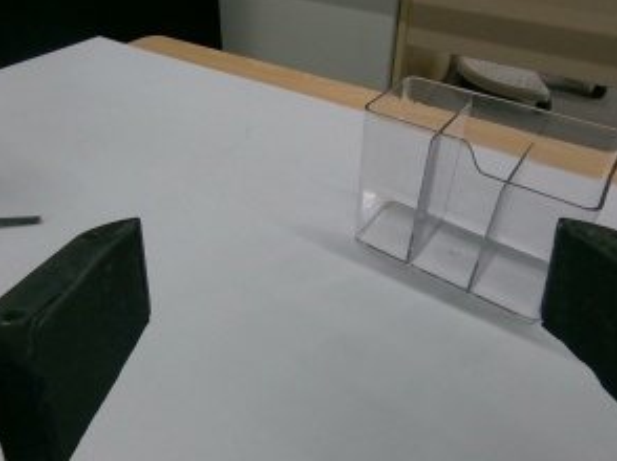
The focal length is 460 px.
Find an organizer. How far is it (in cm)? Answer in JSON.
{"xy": [494, 179], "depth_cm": 23.0}
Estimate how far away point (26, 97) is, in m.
0.497
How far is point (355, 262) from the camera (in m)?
0.301
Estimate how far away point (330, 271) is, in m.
0.295
